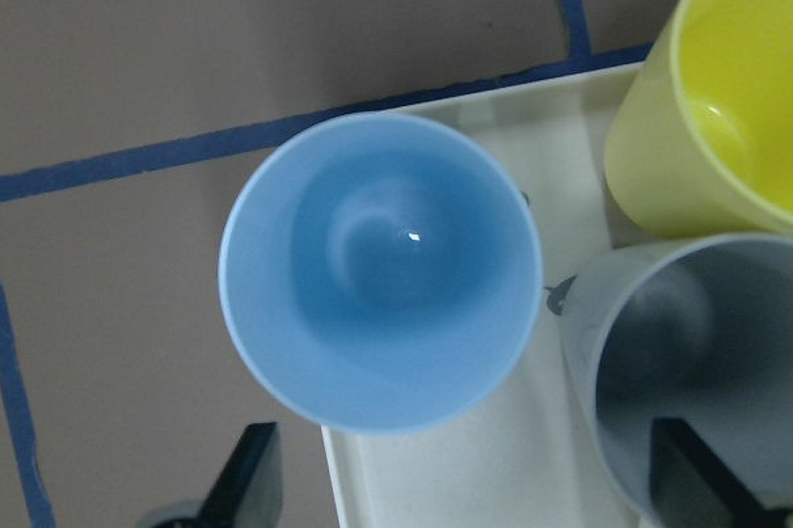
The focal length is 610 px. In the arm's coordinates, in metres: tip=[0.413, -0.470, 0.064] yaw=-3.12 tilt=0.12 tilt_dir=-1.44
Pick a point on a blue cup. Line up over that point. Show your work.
Blue cup: at (379, 269)
Where the gripper would land: (451, 372)
Gap right in the picture ≈ -0.025 m
Gap up in the picture ≈ 0.039 m
Picture right, in the arm's axes = (cos(yaw), sin(yaw)) = (cos(-3.12), sin(-3.12)) = (-1.000, -0.022)
Picture up, in the arm's axes = (-sin(yaw), cos(yaw)) = (0.022, -1.000)
Move = gap right · picture right + gap up · picture up = -0.025 · (-1.000, -0.022) + 0.039 · (0.022, -1.000) = (0.026, -0.038) m
Goal = tip + move = (0.413, -0.470) + (0.026, -0.038) = (0.439, -0.508) m
Length of the move = √(0.026² + (-0.038)²) = 0.046 m
Lined up before the move (within 0.02 m)? 0.046 ≥ 0.02, so no
